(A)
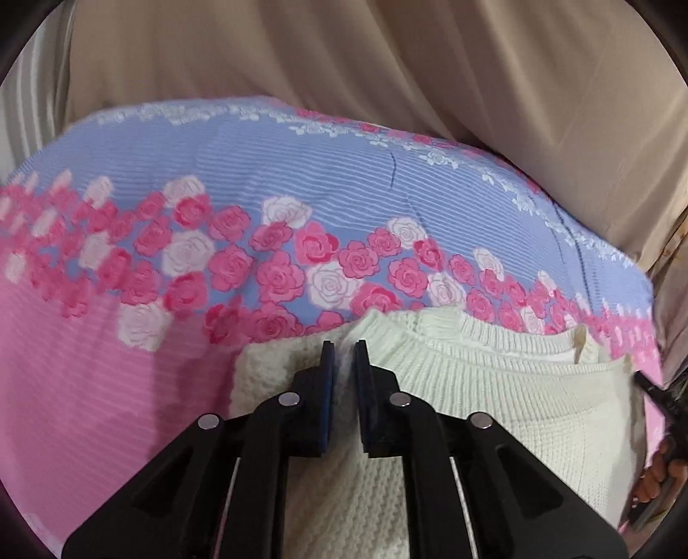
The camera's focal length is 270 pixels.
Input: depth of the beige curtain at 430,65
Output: The depth of the beige curtain at 430,65 is 26.1 cm.
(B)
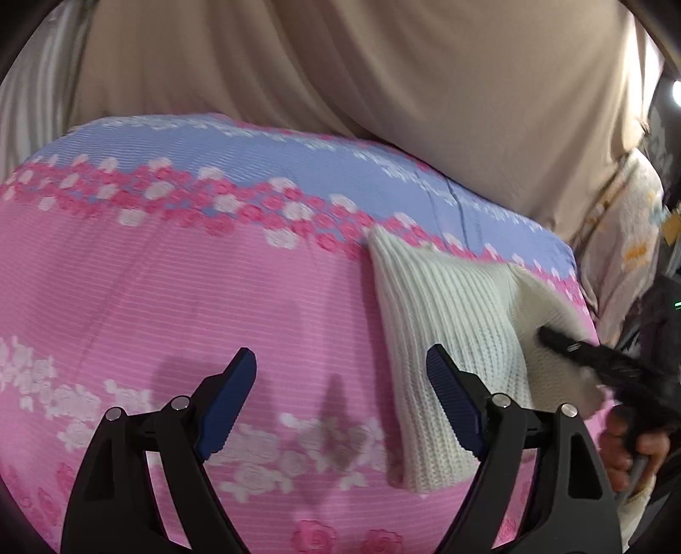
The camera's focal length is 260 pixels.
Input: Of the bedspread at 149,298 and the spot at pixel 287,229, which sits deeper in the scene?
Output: From the camera's viewpoint, the farther of the bedspread at 149,298 and the spot at pixel 287,229 is the spot at pixel 287,229.
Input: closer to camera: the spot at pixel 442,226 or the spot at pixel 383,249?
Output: Of the two, the spot at pixel 442,226 and the spot at pixel 383,249, the one nearest the camera is the spot at pixel 383,249.
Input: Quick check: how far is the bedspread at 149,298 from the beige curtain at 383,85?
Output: In the real scene, the bedspread at 149,298 and the beige curtain at 383,85 are separated by 49.3 cm, point to point.
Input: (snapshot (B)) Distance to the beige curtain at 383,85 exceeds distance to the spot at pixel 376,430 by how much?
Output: How much farther the beige curtain at 383,85 is than the spot at pixel 376,430 from the camera: 19.7 cm.
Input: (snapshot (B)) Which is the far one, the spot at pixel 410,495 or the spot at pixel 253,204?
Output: Comparing the spot at pixel 253,204 and the spot at pixel 410,495, the more distant object is the spot at pixel 253,204.
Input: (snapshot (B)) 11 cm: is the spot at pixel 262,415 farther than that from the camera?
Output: Yes.
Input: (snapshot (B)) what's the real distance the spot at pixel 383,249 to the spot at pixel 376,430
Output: The spot at pixel 383,249 and the spot at pixel 376,430 sit about 17.8 cm from each other.
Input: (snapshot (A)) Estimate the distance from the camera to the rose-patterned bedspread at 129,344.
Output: Relative to the camera, the rose-patterned bedspread at 129,344 sits at a depth of 11.2 cm.
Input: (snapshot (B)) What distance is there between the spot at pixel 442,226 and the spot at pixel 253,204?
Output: The segment joining the spot at pixel 442,226 and the spot at pixel 253,204 has a length of 30.6 cm.
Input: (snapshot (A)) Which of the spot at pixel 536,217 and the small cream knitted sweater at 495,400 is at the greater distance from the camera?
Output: Of the spot at pixel 536,217 and the small cream knitted sweater at 495,400, the more distant from the viewpoint is the spot at pixel 536,217.
